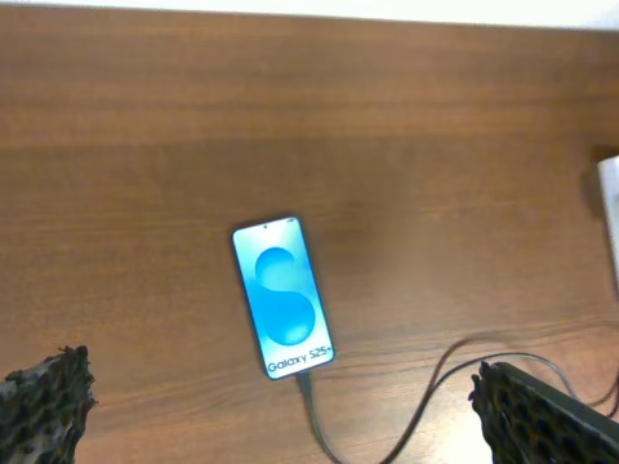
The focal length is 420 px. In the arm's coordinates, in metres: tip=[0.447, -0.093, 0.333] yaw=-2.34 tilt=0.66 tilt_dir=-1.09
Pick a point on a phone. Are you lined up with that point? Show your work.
Phone: at (268, 244)
Going straight down, the gripper lands at: (208, 319)
Error right in the image ≈ 0.058 m
Error up in the image ≈ 0.077 m
Image right, in the arm's axes = (cos(yaw), sin(yaw)) = (cos(-2.34), sin(-2.34)) = (-0.696, -0.718)
Image up, in the arm's axes = (-sin(yaw), cos(yaw)) = (0.718, -0.696)
Move = error right · image right + error up · image up = 0.058 · (-0.696, -0.718) + 0.077 · (0.718, -0.696) = (0.015, -0.095) m
Goal = tip + move = (0.447, -0.093) + (0.015, -0.095) = (0.462, -0.188) m
Distance to move = √(0.015² + (-0.095)²) = 0.096 m
Lined up (within 0.02 m)? 0.096 ≥ 0.02, so no
